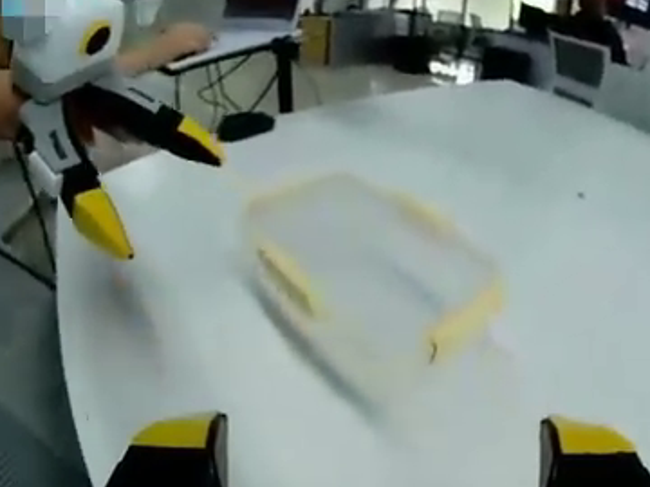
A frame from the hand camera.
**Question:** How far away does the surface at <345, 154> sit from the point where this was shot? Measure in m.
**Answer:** Its depth is about 0.519 m.

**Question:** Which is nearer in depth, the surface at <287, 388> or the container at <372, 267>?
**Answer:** Going with the surface at <287, 388>.

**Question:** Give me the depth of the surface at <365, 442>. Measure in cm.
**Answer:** I'd estimate 19.8 cm.

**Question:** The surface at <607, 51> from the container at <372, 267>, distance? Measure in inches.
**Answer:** Roughly 86.0 in.

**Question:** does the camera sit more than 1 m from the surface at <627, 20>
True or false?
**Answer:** true

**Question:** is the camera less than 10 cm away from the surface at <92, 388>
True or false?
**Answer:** false

